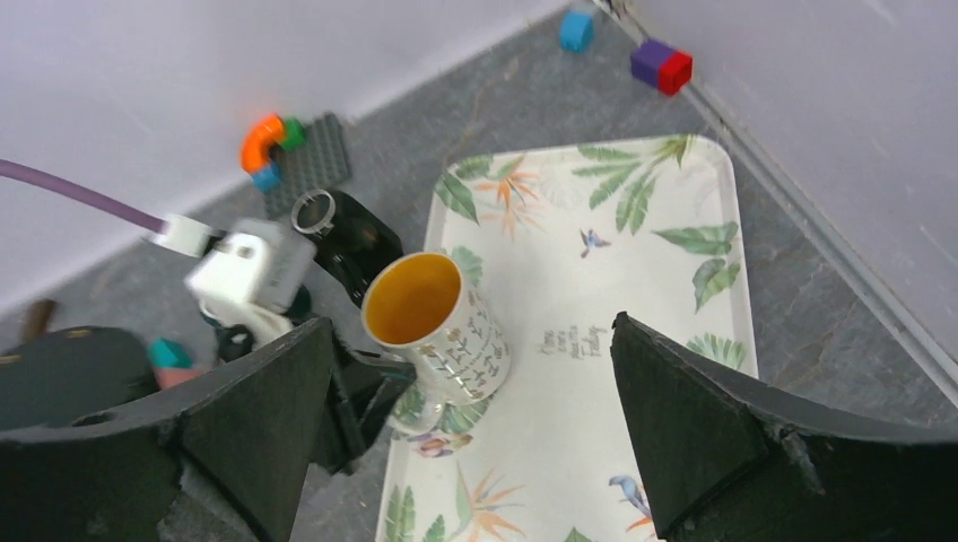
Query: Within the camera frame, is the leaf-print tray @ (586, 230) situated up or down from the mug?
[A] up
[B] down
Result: [A] up
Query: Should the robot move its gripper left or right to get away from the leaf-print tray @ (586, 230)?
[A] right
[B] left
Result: [B] left
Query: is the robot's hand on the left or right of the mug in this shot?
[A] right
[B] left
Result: [A] right
